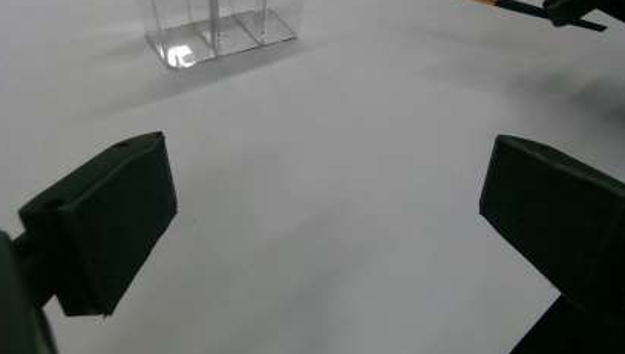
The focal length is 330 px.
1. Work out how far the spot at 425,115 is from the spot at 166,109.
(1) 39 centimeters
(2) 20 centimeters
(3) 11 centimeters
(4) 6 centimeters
2
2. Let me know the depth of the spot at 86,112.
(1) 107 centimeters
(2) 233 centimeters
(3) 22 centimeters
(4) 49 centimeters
3
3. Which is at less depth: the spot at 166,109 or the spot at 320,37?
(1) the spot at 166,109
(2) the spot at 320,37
1
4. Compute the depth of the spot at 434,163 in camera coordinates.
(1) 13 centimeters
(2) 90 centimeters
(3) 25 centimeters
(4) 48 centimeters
3
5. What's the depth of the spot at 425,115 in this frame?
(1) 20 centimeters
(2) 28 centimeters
2
